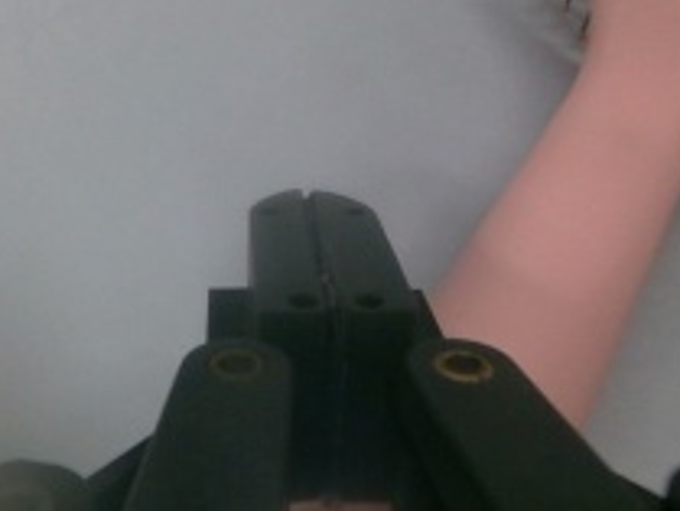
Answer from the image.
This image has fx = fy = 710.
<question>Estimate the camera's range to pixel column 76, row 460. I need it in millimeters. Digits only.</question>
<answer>127</answer>
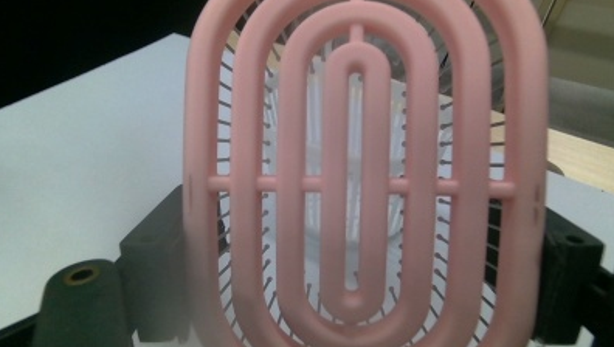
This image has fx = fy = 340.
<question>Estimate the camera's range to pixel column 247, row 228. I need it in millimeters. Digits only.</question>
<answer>72</answer>
